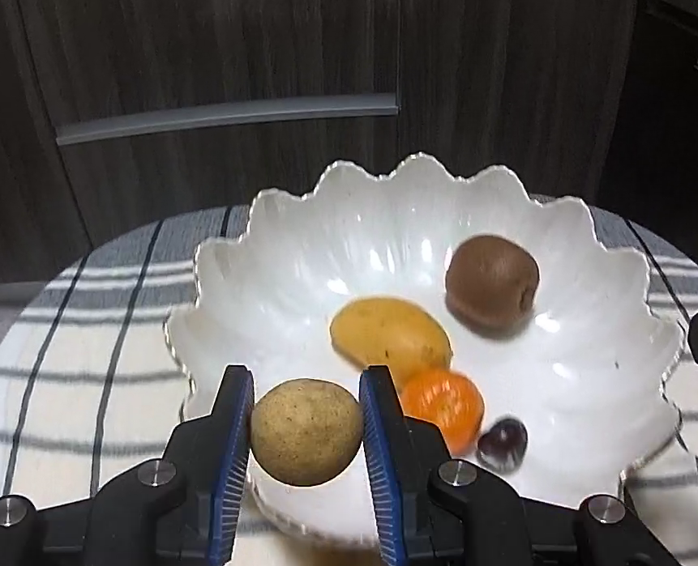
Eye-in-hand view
How far does the camera sit from the point at (458, 10)? [cm] Answer: 67.4 centimeters
Camera-wise, the point at (36, 335) or the point at (464, 142), which is closer? Answer: the point at (36, 335)
What's the distance from my viewpoint to the striped cloth near (117, 352)? [cm]
Not visible? Then just say "absent". Answer: 32.1 centimeters
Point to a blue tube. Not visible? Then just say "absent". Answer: absent
What distance is the scalloped white bowl near (596, 352) from the camera at? [cm]
Not visible? Then just say "absent". Answer: 29.1 centimeters
